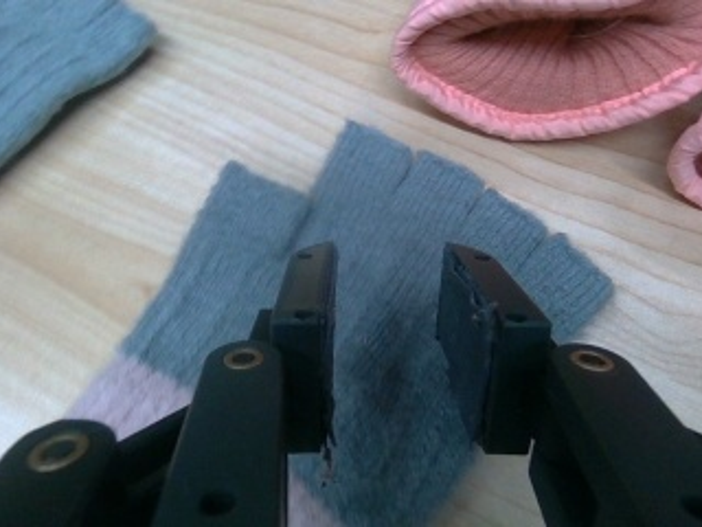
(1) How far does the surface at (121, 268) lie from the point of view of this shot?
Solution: Roughly 14.9 centimetres
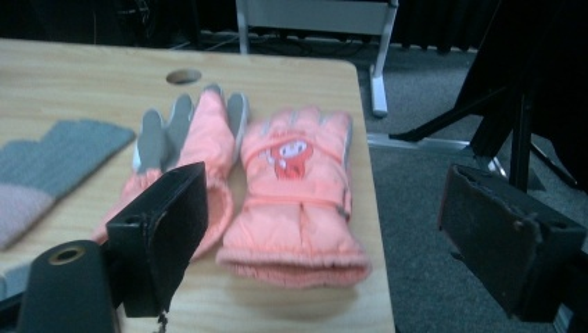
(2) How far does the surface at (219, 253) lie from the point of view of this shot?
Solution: Roughly 19.4 centimetres
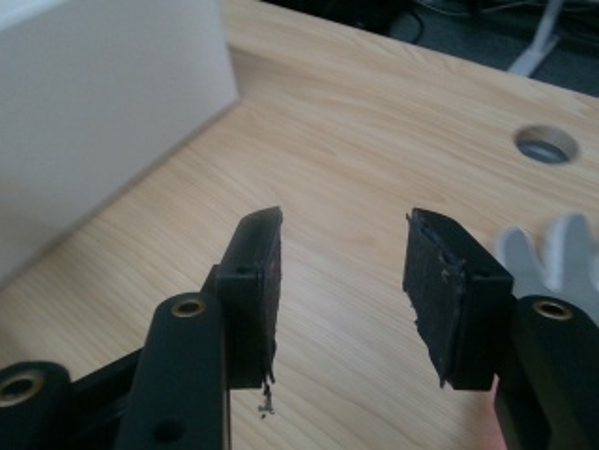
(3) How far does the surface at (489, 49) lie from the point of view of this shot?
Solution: Roughly 147.8 centimetres
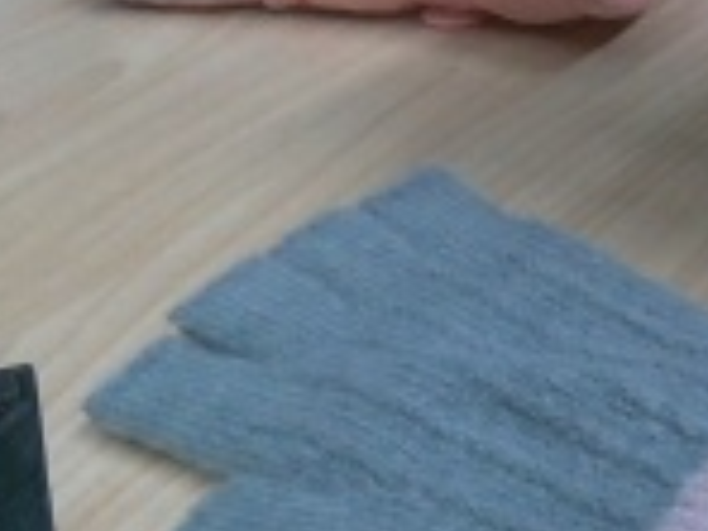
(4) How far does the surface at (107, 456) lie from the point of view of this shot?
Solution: Roughly 18.8 centimetres
